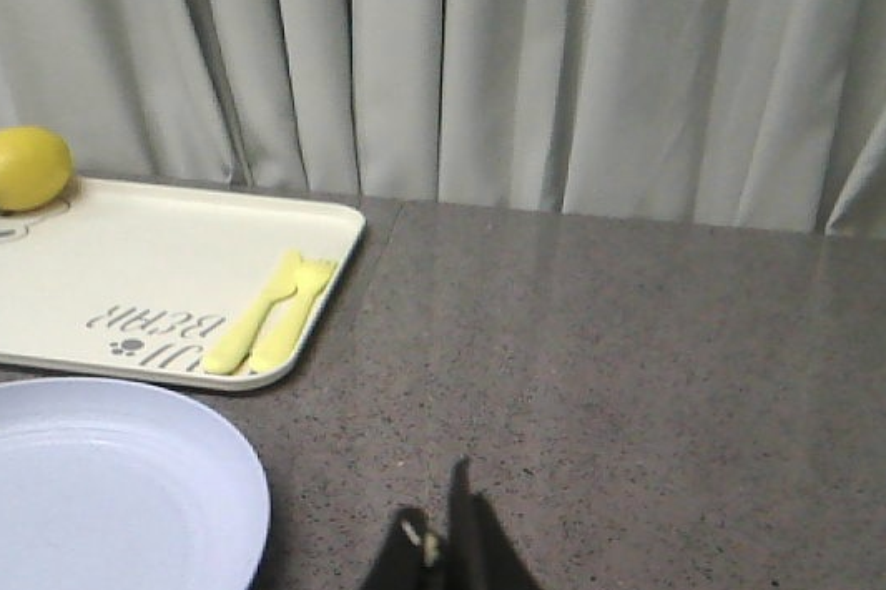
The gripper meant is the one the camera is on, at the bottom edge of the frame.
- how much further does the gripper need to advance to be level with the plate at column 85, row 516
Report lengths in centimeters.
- ~23.6 cm
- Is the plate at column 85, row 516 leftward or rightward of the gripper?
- left
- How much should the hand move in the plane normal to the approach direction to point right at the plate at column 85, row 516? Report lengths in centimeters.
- 16.6 cm to the left and 14.1 cm down
